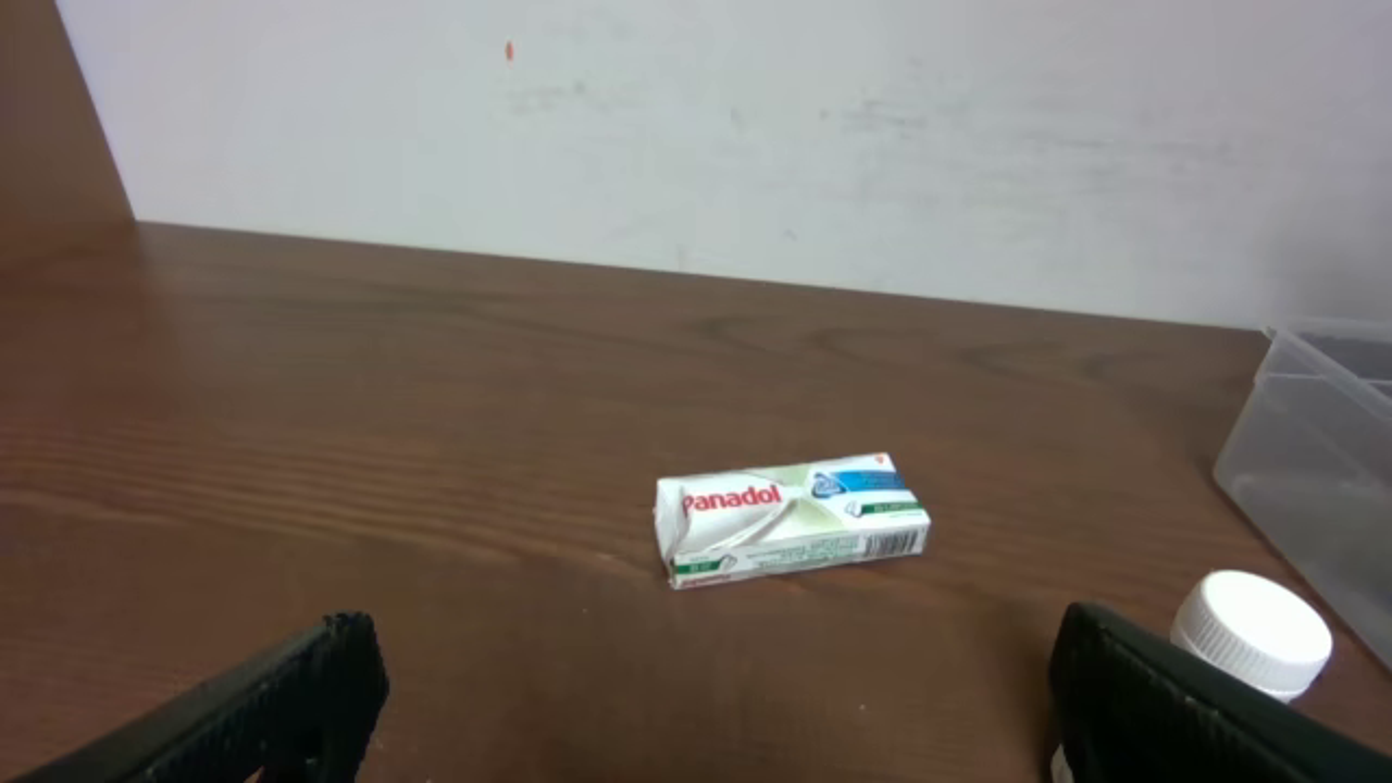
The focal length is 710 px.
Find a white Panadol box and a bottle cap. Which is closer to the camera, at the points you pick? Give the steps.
White Panadol box: pixel (751, 523), depth ~ 31.8 cm
Bottle cap: pixel (1249, 627), depth ~ 17.7 cm
Comparison: 17.7 < 31.8
Closer: bottle cap
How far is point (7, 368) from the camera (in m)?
0.430
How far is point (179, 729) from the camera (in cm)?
6.2
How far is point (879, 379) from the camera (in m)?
0.489
